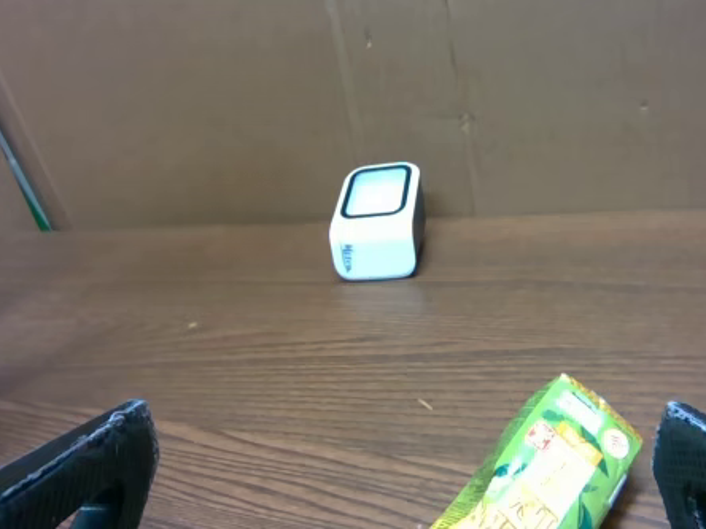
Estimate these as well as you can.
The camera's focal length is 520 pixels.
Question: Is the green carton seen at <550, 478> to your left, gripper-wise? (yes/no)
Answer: No

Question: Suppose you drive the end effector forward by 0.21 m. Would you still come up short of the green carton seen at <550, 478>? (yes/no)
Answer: No

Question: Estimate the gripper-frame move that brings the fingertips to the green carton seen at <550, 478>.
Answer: 0.070 m right, 0.135 m down, 0.105 m forward

